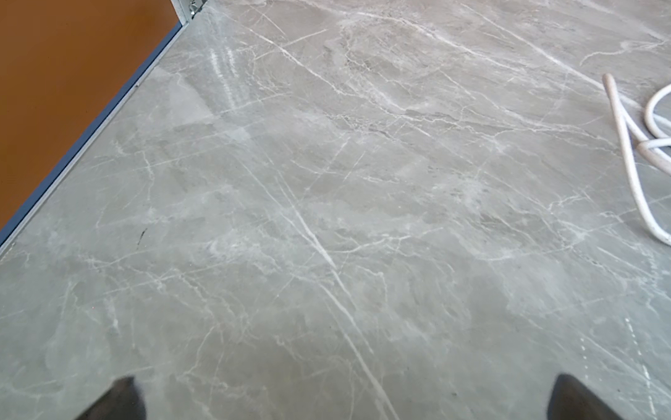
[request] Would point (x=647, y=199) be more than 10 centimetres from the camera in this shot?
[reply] yep
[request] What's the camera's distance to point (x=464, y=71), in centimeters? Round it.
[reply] 27 centimetres, roughly.
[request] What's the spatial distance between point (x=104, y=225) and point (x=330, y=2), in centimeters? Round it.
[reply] approx 25 centimetres
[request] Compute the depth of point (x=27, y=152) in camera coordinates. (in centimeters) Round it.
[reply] Approximately 29 centimetres.
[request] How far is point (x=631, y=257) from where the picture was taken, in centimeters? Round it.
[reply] It's about 18 centimetres away.
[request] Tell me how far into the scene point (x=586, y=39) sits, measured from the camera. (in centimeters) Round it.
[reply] It's 27 centimetres away.
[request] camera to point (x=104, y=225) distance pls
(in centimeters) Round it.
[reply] Point (x=104, y=225) sits about 24 centimetres away.
